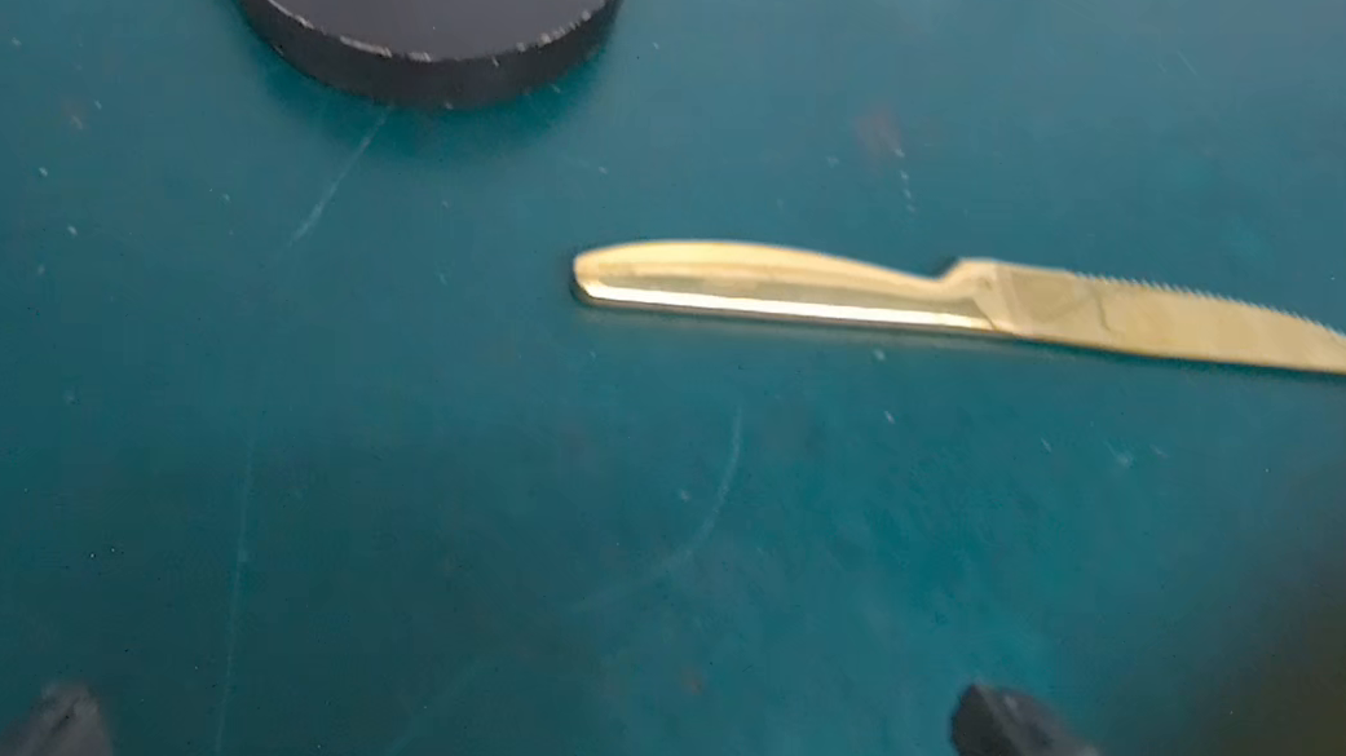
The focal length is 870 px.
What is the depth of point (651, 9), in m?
0.26
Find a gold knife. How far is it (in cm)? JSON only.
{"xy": [665, 274], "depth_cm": 21.0}
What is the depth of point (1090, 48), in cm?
27.7
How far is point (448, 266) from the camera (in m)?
0.21
